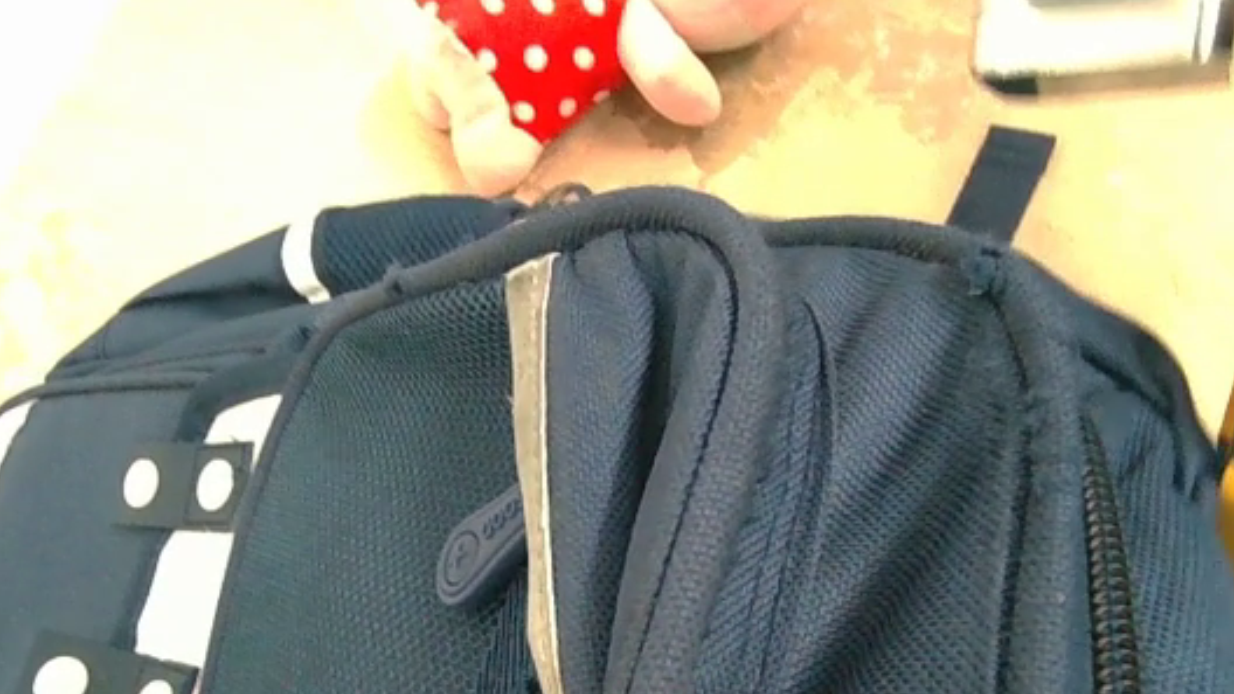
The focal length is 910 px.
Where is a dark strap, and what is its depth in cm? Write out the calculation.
Position in the image: (1008, 167)
Opposite edges: (974, 168), (1031, 194)
Span in pixels = √((1031 − 974)² + (194 − 168)²) = 63 px
Physical span ≈ 2.3 cm
Depth = focal length × physical span ÷ span in pixels = 910 × 2.3 ÷ 63 = 33.2 cm
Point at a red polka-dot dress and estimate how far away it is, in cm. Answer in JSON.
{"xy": [536, 3], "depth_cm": 33.9}
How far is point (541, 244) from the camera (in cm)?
12.3
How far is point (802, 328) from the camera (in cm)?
11.5
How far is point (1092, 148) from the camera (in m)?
0.33
